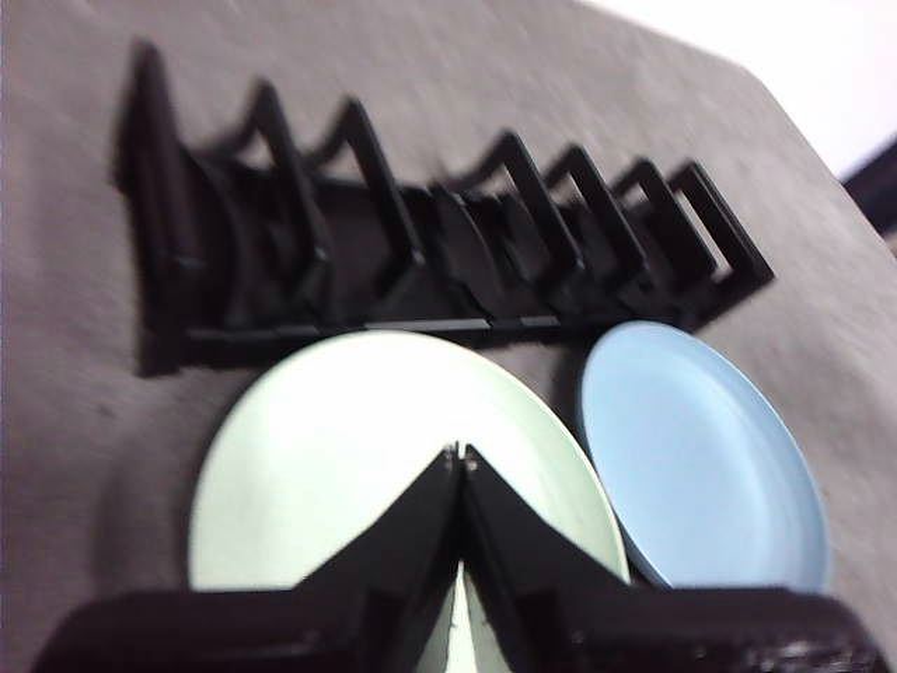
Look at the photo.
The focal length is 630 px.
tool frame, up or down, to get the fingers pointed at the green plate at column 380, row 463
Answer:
down
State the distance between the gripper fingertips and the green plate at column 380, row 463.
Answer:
18.3 centimeters
